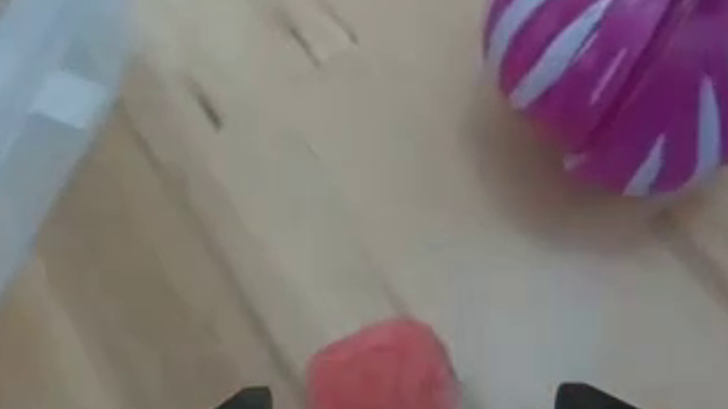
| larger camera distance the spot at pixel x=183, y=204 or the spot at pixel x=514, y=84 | spot at pixel x=183, y=204 |
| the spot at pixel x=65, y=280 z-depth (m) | 0.16 |
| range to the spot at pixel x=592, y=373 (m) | 0.14 |
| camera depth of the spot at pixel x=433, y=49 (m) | 0.18 |
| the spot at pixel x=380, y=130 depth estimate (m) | 0.17 |
